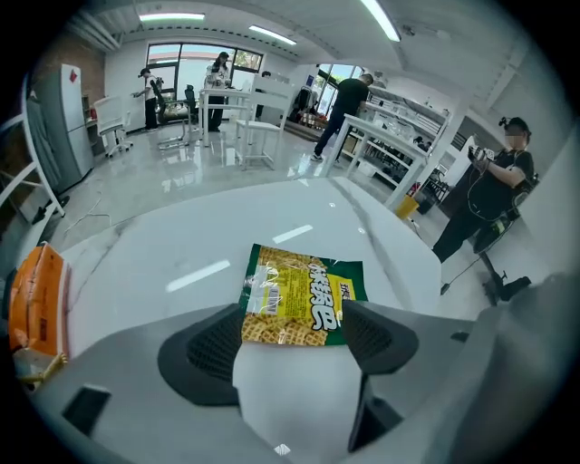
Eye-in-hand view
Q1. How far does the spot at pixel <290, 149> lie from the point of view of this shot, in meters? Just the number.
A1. 2.205

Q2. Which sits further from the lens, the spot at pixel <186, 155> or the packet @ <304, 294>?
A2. spot at pixel <186, 155>

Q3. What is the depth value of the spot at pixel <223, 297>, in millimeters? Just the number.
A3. 142

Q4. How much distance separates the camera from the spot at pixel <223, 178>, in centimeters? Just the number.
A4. 106.3

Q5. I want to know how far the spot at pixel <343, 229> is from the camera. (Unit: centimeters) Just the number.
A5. 28.7

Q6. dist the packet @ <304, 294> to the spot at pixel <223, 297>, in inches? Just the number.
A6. 3.8

